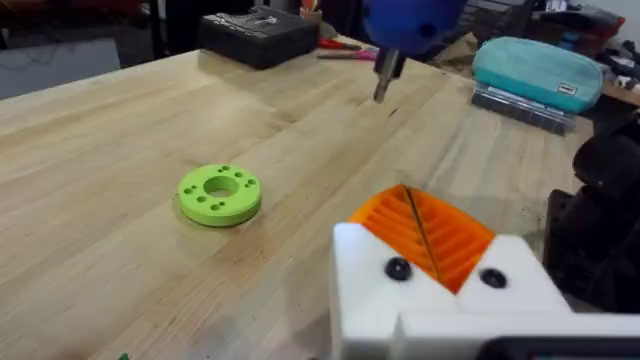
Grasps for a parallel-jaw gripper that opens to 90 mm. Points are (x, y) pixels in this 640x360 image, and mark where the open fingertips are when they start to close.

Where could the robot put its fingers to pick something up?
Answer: [[221, 196], [238, 236]]

